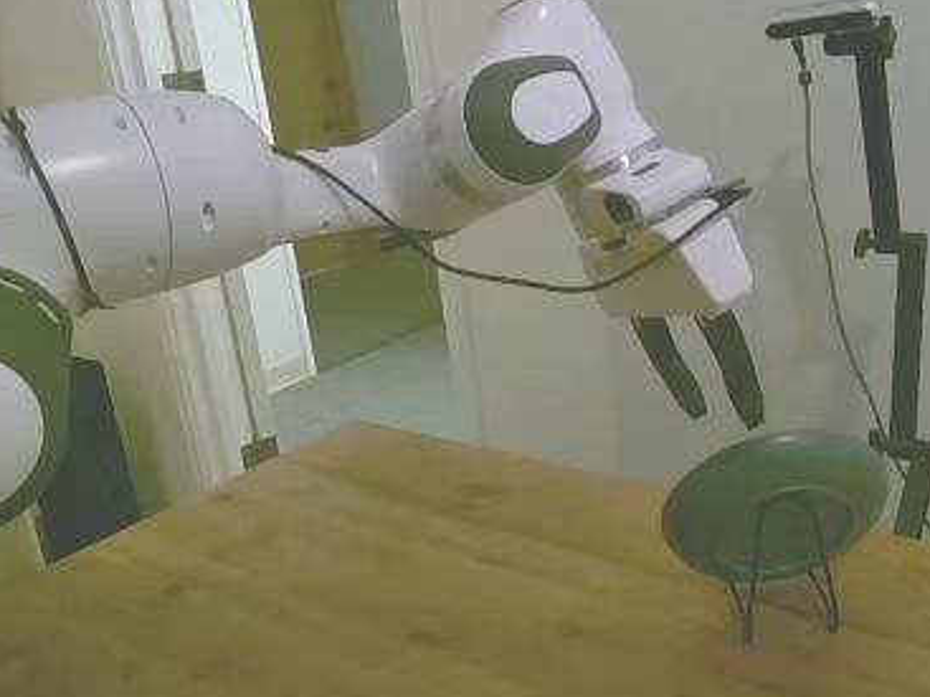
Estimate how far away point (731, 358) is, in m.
0.721
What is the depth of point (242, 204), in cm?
52.6
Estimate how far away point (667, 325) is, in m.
0.813
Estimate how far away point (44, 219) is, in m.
0.470
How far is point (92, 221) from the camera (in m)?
0.482
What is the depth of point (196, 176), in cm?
50.6
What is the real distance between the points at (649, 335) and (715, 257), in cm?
15.3
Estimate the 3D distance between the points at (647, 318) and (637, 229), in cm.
12.7
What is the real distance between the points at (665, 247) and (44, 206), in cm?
40.5
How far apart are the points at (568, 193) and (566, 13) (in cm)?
12.8
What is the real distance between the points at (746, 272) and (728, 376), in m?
0.087
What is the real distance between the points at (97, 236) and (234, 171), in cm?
7.7
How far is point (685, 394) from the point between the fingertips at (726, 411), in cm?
4.4
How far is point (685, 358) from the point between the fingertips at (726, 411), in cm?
5.9
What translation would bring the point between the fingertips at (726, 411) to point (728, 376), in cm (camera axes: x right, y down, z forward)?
-1.2, -3.2, -6.0
